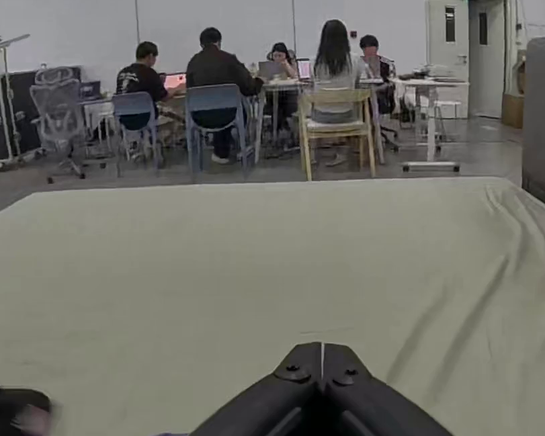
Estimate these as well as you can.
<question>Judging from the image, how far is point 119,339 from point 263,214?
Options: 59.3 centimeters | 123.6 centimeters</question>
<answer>59.3 centimeters</answer>
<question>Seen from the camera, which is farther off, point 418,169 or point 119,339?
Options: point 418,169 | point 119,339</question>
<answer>point 418,169</answer>
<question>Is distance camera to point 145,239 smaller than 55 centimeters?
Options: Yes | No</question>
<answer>No</answer>
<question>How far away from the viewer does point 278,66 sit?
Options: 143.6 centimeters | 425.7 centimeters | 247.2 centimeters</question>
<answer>425.7 centimeters</answer>
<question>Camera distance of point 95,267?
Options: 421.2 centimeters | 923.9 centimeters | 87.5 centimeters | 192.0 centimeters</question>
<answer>87.5 centimeters</answer>
